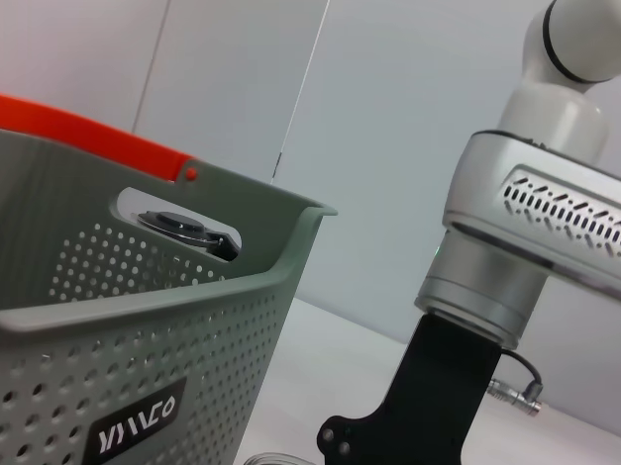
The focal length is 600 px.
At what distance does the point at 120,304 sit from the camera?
0.624ft

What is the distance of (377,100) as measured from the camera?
900 mm

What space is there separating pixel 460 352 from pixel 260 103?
56.9cm

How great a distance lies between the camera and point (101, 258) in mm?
453

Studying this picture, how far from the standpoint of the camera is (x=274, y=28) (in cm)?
80.9

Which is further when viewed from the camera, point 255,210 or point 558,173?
point 255,210

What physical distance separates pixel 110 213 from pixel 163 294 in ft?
0.856

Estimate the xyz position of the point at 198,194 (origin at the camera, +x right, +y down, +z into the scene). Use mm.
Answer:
(-80, -27, 431)

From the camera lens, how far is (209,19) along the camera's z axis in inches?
26.21

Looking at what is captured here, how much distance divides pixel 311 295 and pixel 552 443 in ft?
1.320

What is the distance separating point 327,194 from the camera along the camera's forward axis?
0.930 metres

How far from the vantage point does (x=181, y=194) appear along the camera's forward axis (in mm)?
436

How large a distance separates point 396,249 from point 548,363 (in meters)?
0.253

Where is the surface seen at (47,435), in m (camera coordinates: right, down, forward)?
(-0.081, 0.063, 0.187)

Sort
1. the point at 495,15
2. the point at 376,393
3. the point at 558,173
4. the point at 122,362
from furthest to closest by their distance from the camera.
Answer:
the point at 495,15
the point at 376,393
the point at 558,173
the point at 122,362

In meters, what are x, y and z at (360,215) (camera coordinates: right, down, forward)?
(0.075, -0.026, 0.911)

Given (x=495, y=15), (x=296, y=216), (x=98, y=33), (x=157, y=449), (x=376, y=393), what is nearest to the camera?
(x=157, y=449)

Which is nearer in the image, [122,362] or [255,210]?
[122,362]

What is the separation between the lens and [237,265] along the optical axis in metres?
0.418

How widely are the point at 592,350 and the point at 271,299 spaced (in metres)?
0.617

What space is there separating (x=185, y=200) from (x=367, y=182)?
19.94 inches

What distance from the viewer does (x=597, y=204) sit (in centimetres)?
30.1

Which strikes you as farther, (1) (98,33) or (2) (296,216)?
(1) (98,33)
